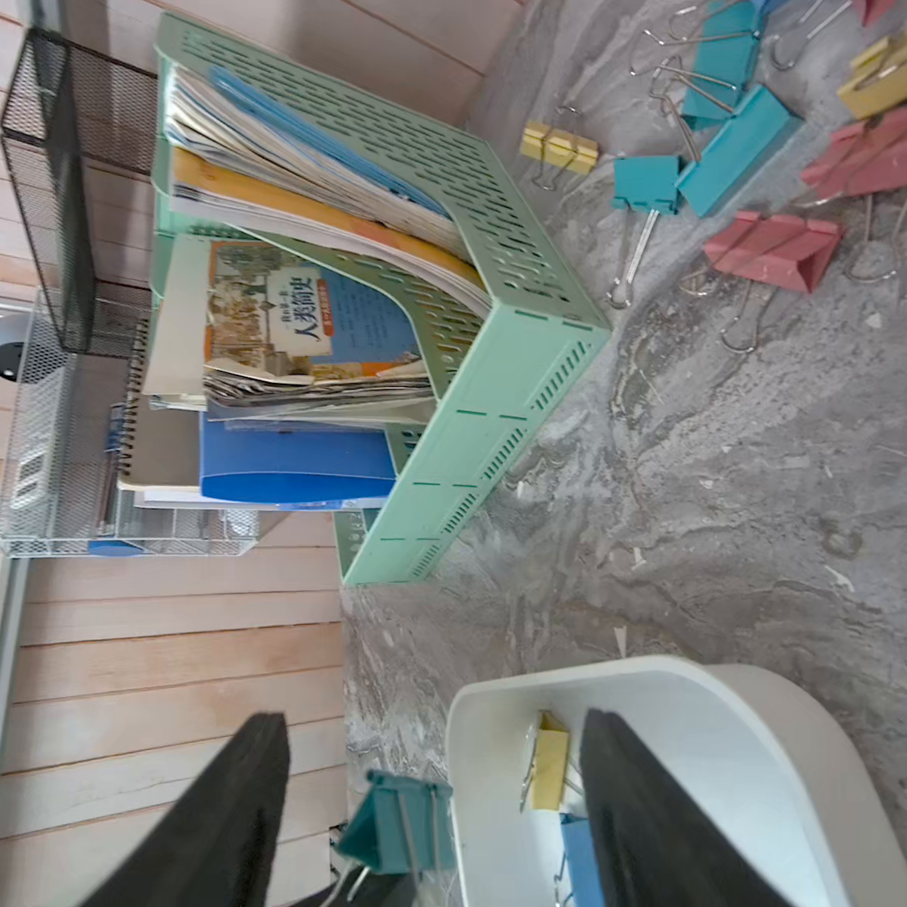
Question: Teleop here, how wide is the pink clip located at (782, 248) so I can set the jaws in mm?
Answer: 32 millimetres.

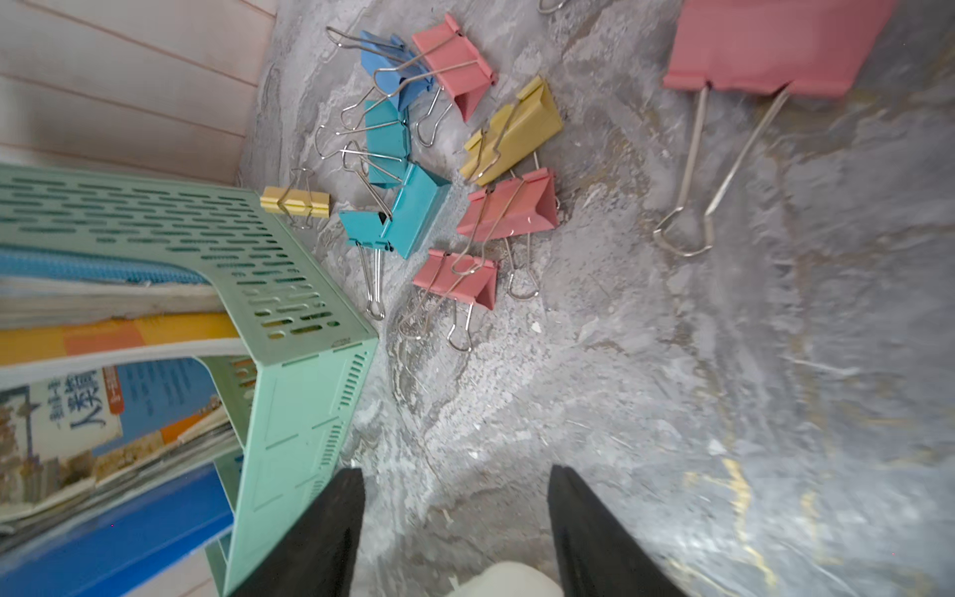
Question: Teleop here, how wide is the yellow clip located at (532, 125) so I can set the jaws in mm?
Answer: 27 millimetres.

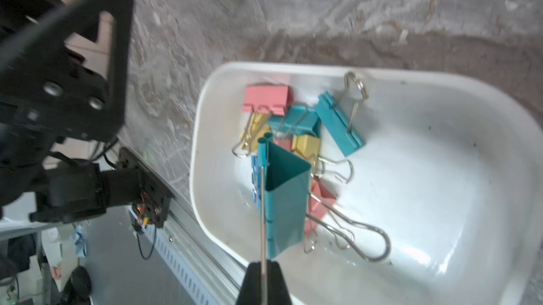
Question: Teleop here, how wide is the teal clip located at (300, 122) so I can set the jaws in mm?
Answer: 27 millimetres.

